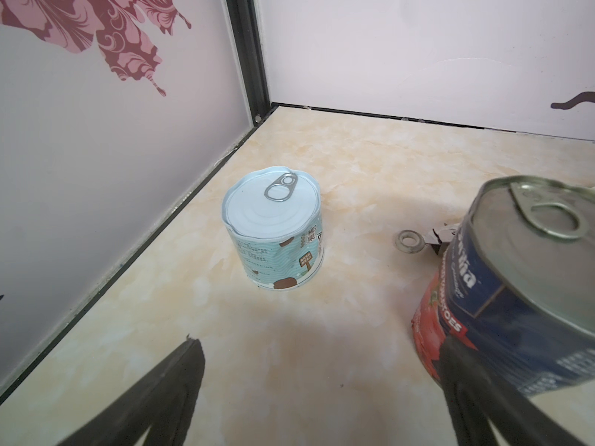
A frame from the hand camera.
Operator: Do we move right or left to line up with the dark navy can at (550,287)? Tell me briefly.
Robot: Right, no doubt.
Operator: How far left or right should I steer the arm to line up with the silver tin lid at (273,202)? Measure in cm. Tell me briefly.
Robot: Estimate: 3.1 centimeters to the left.
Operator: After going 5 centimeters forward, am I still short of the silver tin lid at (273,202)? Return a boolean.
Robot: true
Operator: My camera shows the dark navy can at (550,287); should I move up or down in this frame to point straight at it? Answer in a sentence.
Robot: Go up to aim at the dark navy can at (550,287).
